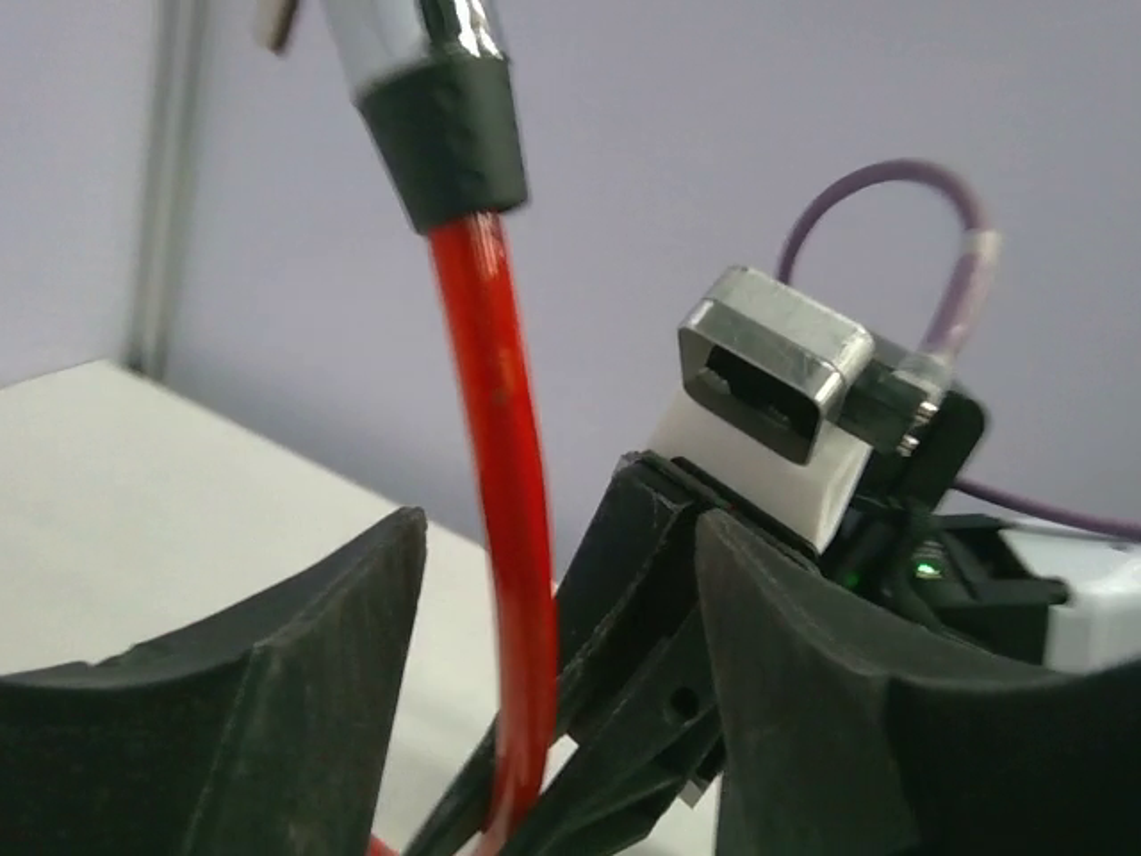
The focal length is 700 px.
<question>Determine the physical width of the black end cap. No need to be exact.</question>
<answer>About 2 cm, judging by the image.</answer>
